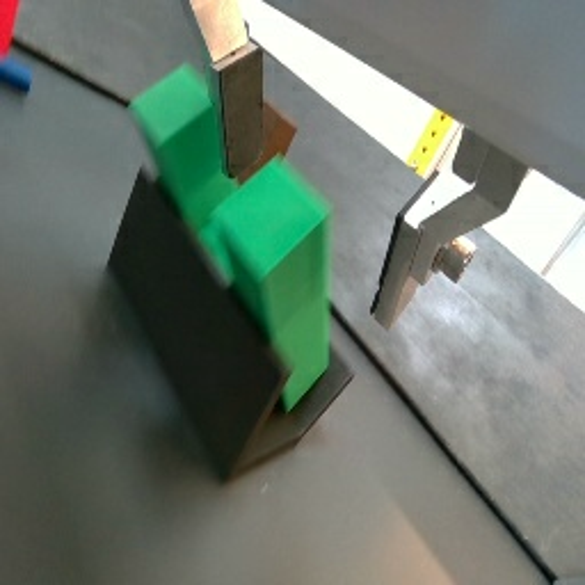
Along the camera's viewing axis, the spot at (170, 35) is forty-eight centimetres out.
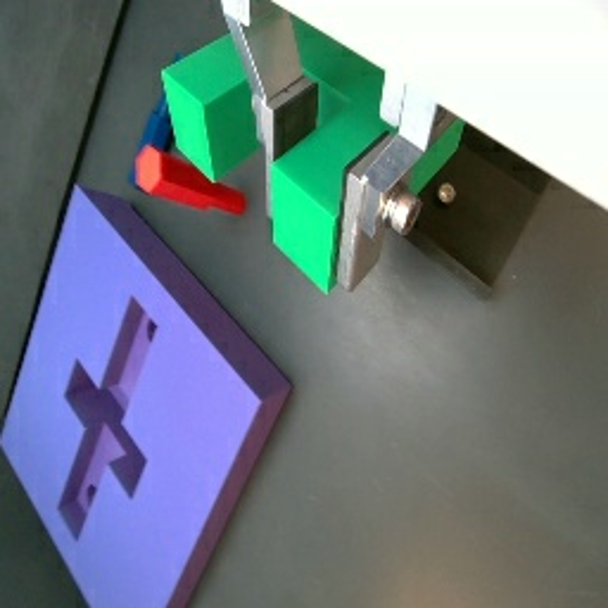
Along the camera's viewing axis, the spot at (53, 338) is thirty-five centimetres out.
